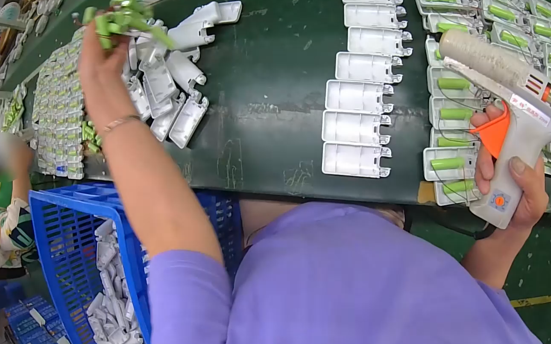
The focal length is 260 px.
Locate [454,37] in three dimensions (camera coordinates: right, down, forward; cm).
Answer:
(16.5, -13.6, 18.6)

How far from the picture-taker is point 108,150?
252 mm

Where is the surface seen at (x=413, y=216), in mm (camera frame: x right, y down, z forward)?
(264, 83, 453)

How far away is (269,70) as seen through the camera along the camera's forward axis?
39.0 cm

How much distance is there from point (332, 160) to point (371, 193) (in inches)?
2.87

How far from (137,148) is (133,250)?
0.142m

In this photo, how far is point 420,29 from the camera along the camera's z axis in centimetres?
30.8

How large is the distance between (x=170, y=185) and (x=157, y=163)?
0.028 meters

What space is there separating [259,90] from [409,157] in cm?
24.6

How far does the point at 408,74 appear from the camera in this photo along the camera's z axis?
0.323 m

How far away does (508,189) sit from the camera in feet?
0.576

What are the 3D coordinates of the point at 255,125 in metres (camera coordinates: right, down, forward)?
(-0.031, -0.072, 0.402)

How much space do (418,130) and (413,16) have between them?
0.598ft

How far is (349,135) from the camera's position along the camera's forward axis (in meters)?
0.353

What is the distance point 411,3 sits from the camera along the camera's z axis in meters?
0.304

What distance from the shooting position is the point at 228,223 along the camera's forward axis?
67.2 centimetres

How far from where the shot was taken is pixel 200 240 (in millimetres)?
261

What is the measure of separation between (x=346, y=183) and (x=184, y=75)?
1.054ft
